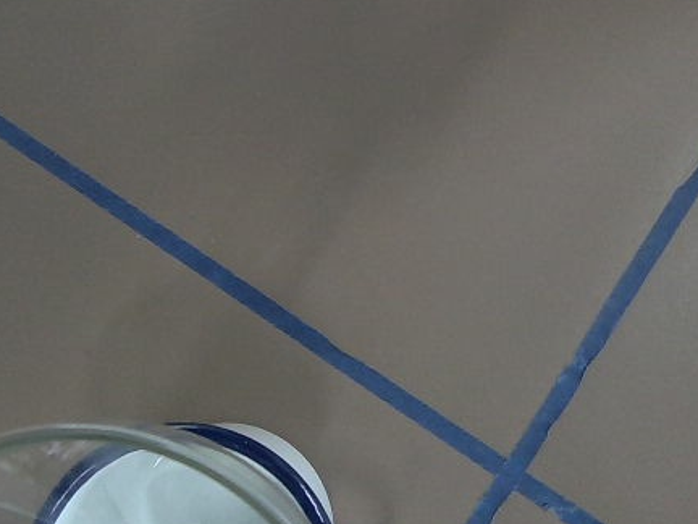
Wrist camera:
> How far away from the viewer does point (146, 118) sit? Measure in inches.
14.7 in.
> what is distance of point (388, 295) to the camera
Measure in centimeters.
35.8 cm.
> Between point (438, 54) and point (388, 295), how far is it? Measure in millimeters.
122 mm.
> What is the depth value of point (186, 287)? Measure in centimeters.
36.1 cm.
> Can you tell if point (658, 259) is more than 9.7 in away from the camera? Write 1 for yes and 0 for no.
1
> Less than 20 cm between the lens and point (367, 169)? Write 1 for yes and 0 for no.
0
